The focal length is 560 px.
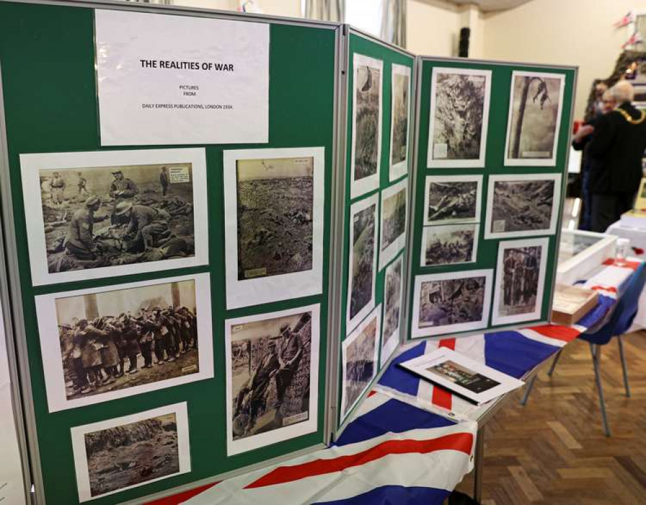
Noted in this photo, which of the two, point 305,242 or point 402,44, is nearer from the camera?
point 305,242

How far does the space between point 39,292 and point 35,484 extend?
399mm

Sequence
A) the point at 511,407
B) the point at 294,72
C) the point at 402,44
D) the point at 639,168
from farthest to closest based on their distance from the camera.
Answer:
the point at 402,44 → the point at 639,168 → the point at 511,407 → the point at 294,72

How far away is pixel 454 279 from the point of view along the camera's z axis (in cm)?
206

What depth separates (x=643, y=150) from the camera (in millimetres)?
4555

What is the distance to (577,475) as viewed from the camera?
2346 mm

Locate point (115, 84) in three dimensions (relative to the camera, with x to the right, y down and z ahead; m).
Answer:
(-0.37, -0.30, 1.00)

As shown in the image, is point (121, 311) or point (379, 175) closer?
point (121, 311)

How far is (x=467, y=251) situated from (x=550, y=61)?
5902mm

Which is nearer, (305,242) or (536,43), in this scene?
(305,242)

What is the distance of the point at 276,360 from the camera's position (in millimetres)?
1329

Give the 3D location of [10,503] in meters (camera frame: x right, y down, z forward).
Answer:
(-0.60, 0.48, 1.07)

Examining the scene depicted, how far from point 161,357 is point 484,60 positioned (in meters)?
1.43

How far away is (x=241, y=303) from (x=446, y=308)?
106cm

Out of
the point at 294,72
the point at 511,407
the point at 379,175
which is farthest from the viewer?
the point at 511,407

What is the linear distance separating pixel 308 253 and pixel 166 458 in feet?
1.82

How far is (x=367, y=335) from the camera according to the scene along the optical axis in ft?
5.34

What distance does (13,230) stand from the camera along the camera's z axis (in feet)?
3.22

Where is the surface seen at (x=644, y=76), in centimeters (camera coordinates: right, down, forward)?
(342, -187, 600)

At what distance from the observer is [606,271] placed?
2926 mm

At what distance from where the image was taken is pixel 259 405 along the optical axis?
1337 mm

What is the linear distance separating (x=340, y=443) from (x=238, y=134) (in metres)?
0.83

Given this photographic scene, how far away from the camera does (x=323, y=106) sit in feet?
4.08
